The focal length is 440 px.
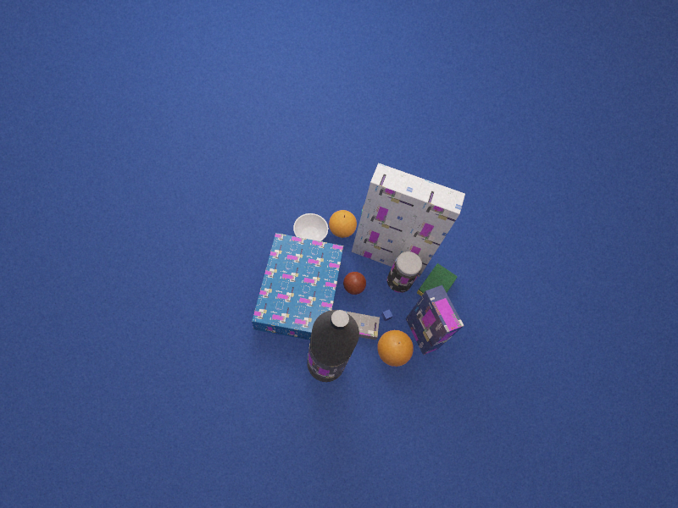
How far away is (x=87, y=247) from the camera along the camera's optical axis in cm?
108.4

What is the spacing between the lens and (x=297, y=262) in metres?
1.056

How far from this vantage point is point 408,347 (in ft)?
3.213

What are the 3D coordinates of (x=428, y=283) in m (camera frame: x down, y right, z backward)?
(0.074, 0.226, -1.107)

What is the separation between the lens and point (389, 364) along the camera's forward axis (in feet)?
3.249

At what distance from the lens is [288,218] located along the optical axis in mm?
1182

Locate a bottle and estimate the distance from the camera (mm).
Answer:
(331, 345), 774 mm

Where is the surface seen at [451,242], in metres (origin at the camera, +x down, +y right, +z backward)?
(-0.031, 0.307, -1.200)

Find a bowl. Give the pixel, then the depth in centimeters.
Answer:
(311,227), 117.2 centimeters

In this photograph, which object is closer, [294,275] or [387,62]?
[294,275]

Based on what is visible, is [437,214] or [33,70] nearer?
[437,214]

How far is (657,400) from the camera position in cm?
105.3

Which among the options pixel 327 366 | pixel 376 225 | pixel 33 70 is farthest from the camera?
pixel 33 70

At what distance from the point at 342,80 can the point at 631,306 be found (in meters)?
1.084

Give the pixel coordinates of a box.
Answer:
(404, 217)

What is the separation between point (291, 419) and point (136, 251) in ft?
1.841

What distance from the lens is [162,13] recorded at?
150.9 centimetres

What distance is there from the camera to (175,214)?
1.152 meters

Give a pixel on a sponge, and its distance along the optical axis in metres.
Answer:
(437,279), 1.114 metres

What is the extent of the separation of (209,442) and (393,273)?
54.8 cm

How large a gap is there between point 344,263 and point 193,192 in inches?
17.88
